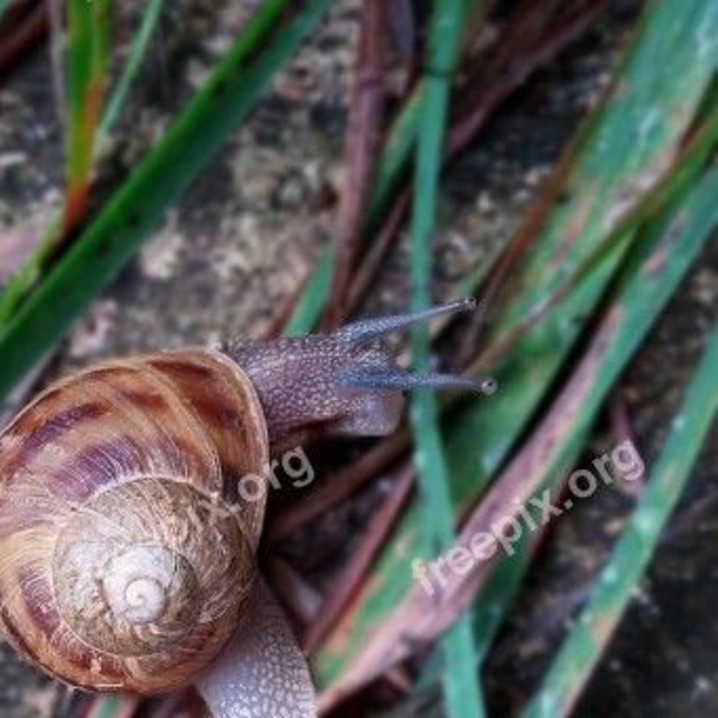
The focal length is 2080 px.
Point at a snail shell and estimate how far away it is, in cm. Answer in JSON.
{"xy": [177, 531], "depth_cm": 17.5}
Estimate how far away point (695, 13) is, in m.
0.217
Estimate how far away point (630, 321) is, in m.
0.218
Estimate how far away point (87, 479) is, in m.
0.178
